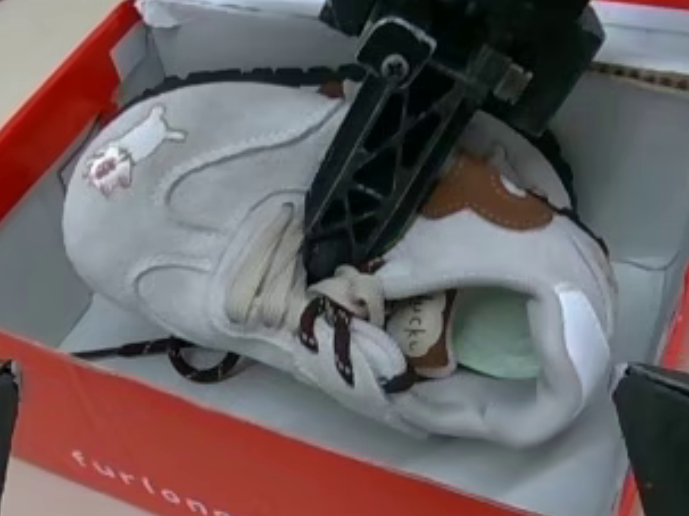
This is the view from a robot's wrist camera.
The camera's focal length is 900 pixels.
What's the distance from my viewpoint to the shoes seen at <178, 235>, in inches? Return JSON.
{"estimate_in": 10}
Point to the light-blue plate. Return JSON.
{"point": null}
